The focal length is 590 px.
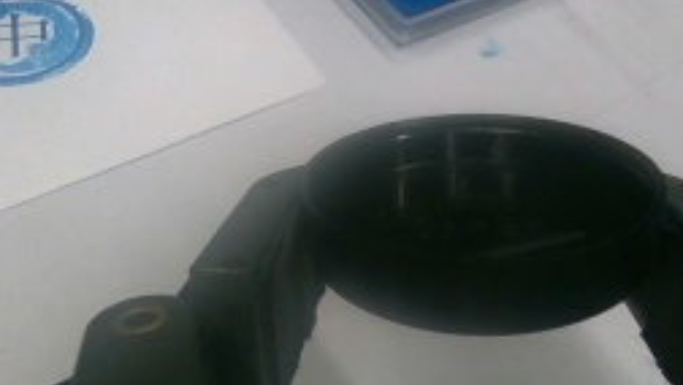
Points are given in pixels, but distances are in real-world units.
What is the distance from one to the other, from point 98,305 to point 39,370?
19 mm

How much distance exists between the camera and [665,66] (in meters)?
0.238

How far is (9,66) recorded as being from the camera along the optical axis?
7.83 inches

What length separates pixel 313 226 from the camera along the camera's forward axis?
0.271 ft

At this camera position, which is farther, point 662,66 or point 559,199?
point 662,66

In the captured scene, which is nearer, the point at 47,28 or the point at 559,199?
the point at 559,199

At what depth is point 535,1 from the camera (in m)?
0.251

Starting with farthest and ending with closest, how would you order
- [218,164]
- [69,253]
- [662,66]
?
[662,66] → [218,164] → [69,253]

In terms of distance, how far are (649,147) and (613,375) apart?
0.094 m

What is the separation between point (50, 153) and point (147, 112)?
0.097ft

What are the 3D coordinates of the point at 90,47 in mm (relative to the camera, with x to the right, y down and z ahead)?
(-82, -48, 207)

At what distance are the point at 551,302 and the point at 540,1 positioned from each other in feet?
0.700

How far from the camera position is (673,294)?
78 millimetres

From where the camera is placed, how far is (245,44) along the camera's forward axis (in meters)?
0.216

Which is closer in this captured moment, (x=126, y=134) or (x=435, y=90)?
(x=126, y=134)

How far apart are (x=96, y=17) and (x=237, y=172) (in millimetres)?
81

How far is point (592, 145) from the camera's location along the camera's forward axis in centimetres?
9.0

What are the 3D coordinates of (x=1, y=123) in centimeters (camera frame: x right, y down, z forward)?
(-9.9, -2.0, 18.7)

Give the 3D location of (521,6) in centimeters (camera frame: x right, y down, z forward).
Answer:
(7.9, -8.1, 24.8)

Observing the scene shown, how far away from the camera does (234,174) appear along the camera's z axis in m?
0.185

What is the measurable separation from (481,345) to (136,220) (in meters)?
0.103

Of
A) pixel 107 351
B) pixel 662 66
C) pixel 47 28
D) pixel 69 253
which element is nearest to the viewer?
pixel 107 351

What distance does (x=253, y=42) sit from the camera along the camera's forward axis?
217mm
